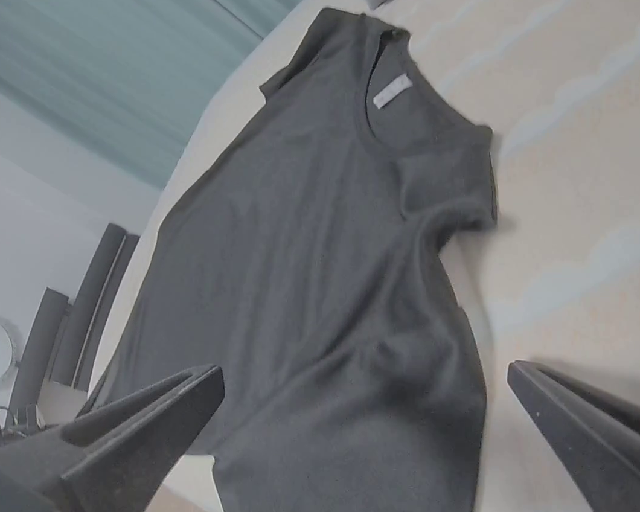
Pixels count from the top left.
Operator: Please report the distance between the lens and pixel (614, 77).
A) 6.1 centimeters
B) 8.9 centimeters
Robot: B) 8.9 centimeters
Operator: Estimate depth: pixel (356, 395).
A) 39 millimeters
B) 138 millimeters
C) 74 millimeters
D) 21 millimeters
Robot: B) 138 millimeters
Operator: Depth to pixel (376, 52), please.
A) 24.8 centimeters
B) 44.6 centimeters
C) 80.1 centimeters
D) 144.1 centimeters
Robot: A) 24.8 centimeters
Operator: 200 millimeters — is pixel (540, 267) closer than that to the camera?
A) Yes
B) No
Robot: A) Yes
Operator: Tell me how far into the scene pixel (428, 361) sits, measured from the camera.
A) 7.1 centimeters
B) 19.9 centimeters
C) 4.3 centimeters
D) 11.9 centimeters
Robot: D) 11.9 centimeters
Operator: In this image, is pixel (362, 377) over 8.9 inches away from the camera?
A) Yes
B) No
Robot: B) No
